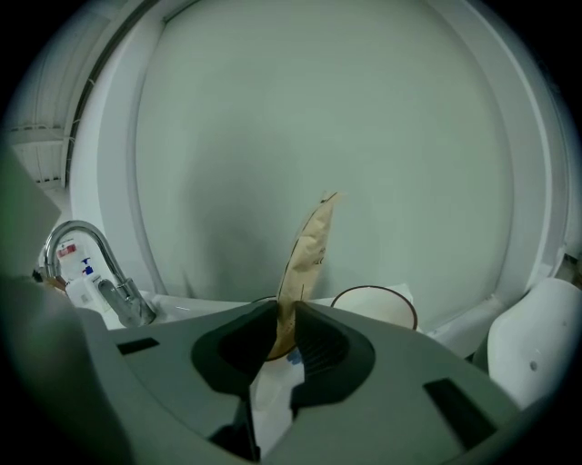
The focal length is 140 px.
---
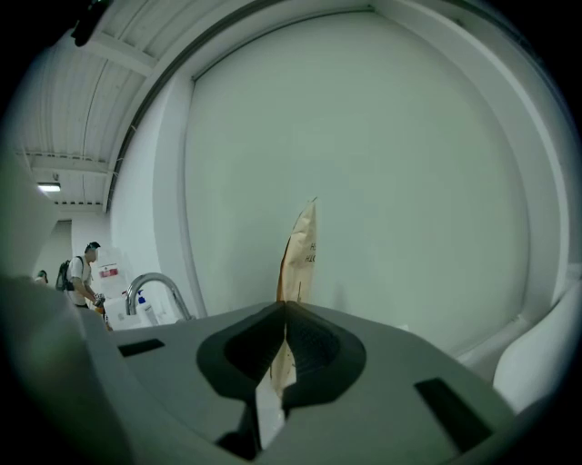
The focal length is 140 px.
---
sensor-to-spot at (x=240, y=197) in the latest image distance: 45.0 cm
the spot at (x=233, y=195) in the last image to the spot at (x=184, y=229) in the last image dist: 33.6 cm
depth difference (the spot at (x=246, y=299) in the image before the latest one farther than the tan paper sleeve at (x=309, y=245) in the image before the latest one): 25.2 cm
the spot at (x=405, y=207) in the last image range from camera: 29.1 cm
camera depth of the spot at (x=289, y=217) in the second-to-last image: 29.1 cm
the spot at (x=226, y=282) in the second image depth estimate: 48.7 cm
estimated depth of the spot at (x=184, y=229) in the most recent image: 55.8 cm
